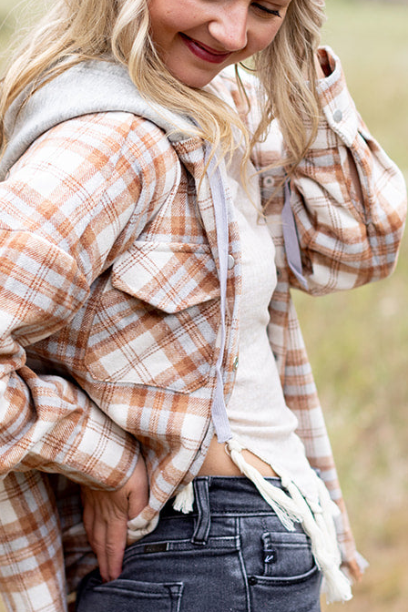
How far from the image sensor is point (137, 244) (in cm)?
150

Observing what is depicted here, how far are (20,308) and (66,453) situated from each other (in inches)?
10.0

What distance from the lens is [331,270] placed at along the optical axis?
186cm

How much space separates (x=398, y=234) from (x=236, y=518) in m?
0.58

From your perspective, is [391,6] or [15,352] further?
[391,6]

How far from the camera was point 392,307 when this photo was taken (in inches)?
220

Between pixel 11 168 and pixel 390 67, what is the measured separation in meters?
10.5

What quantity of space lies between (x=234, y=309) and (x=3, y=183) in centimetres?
40

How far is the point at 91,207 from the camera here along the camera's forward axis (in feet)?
4.58

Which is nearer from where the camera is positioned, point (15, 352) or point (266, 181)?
point (15, 352)

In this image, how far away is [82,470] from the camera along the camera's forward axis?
1.54 meters

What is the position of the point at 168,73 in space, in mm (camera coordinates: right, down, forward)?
(-53, -350, 1582)

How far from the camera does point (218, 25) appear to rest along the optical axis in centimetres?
154

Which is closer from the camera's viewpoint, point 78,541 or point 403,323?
point 78,541

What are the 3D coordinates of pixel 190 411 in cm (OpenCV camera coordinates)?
(-2, 15, 155)

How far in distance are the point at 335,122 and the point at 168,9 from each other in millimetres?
359

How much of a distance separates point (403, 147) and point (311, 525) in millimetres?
6780

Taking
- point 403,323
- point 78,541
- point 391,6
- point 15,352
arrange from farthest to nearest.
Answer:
1. point 391,6
2. point 403,323
3. point 78,541
4. point 15,352

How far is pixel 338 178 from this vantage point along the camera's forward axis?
178cm

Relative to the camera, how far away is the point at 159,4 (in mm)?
1544

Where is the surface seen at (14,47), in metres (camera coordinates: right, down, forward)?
(-0.31, -0.43, 1.74)

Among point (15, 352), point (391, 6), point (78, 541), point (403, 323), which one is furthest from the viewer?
point (391, 6)

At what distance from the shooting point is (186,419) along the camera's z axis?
5.05 ft
